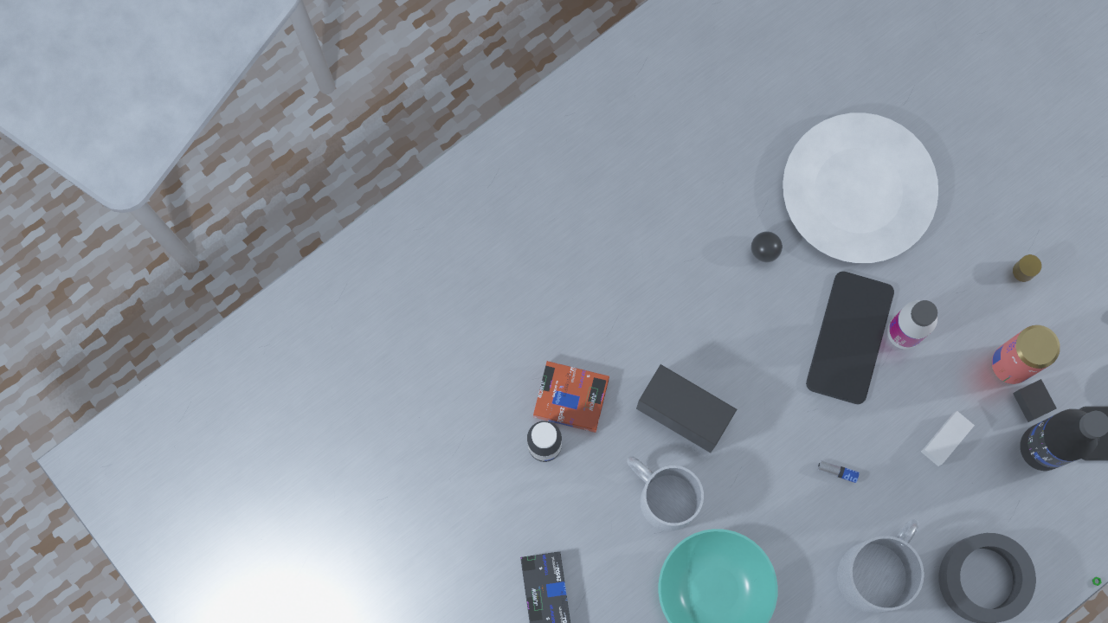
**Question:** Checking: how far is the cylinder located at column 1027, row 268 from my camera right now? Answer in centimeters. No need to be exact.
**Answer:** about 232 cm

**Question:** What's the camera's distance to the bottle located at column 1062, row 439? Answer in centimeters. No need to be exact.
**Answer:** about 215 cm

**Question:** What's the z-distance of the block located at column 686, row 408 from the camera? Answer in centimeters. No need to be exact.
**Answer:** about 224 cm

